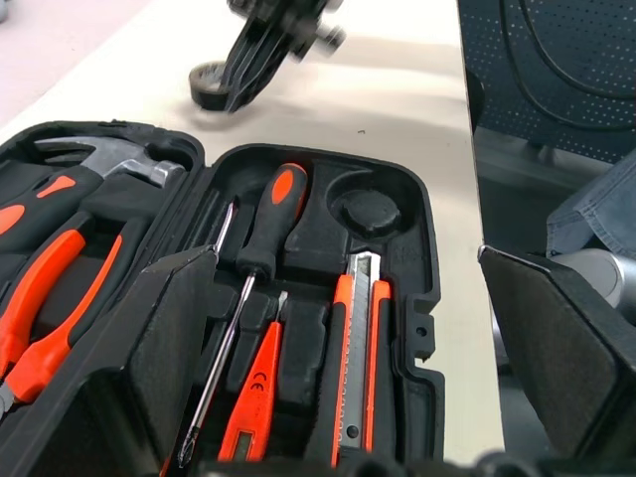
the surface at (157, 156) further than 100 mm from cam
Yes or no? yes
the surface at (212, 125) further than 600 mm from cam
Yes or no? no
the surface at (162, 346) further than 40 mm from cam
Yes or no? yes
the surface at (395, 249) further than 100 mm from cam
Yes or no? yes
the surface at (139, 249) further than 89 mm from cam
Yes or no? yes
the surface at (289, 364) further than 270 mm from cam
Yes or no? no
